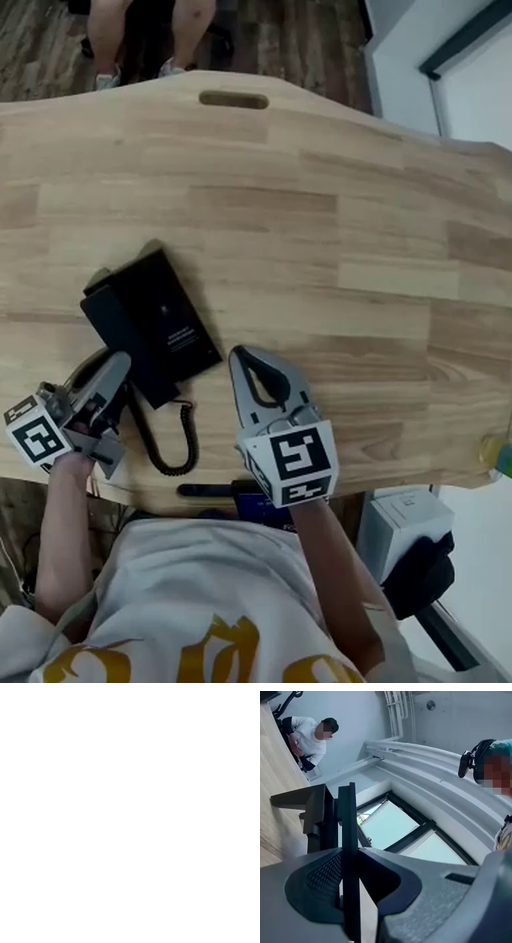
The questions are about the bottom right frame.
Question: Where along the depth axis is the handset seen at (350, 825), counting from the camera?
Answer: 10.5 cm.

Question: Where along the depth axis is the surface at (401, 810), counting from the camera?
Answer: 159.0 cm.

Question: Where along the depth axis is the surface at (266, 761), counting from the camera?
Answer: 7.6 cm.

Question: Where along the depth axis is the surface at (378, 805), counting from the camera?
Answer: 179.9 cm.

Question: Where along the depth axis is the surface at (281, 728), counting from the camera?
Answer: 37.4 cm.

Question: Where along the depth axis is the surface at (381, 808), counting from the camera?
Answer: 183.5 cm.

